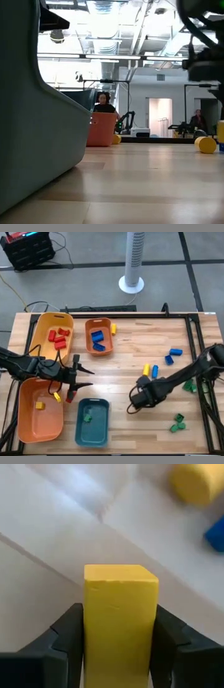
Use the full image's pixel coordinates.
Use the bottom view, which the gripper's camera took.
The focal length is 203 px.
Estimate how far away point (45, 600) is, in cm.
13.8
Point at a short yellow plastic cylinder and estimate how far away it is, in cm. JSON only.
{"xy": [203, 479], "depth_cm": 10.9}
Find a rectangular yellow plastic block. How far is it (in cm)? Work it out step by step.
Position in the image: (121, 619)
Endpoints: (84, 626), (153, 626)
Size in the image = 153 - 84 = 69 px
Real size ~ 2.8 cm
Depth = focal length * real size / size in the image = 203 * 2.8 / 69 = 8.2 cm
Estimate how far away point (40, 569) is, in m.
0.134
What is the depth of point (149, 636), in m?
0.081
